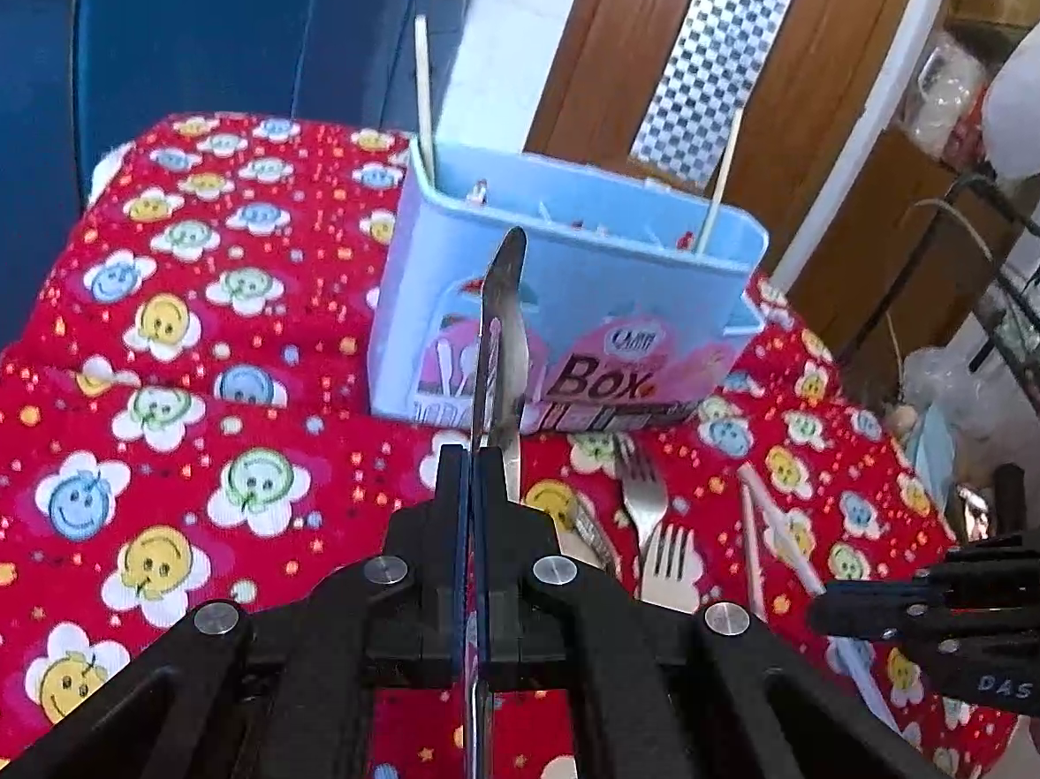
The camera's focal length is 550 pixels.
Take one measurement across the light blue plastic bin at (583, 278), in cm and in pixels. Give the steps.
Actual size ≈ 12.3 cm
Opposite edges: (550, 426), (592, 169)
Size in pixels = sqrt((592 - 550)^2 + (426 - 169)^2) = 260 px
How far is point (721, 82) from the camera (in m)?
1.31
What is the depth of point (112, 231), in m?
0.27
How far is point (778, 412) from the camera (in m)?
0.32
